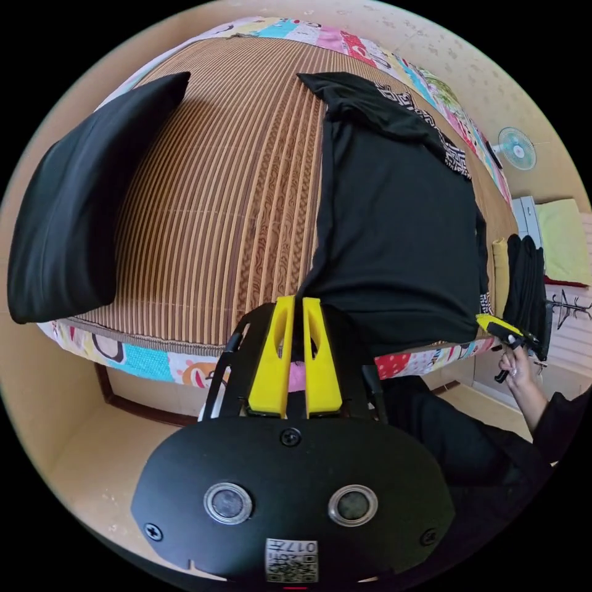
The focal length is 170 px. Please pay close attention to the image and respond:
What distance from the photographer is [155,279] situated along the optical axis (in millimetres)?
158

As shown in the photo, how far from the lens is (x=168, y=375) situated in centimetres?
17.7

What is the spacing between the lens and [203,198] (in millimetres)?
165

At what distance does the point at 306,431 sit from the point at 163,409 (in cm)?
122.3

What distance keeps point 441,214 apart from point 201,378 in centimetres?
49.7

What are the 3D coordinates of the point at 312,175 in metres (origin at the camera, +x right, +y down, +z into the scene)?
(0.020, -0.174, 0.202)

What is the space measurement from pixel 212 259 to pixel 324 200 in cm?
15.6

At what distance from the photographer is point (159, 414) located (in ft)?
2.278

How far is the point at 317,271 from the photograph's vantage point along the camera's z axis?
204 mm

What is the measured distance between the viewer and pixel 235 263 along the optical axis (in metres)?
0.185

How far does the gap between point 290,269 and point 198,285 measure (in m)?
0.107

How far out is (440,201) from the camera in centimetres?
24.9

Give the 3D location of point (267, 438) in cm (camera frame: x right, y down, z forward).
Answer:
(-1.0, 4.4, 4.5)

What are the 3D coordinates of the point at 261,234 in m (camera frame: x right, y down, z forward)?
(-0.042, -0.079, 0.190)

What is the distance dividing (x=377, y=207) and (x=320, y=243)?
0.375ft

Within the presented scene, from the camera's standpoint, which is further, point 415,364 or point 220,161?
point 415,364

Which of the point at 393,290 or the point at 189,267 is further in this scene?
the point at 393,290

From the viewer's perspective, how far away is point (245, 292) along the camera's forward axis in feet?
0.626

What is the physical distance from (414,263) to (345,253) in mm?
128

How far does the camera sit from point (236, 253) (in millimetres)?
184
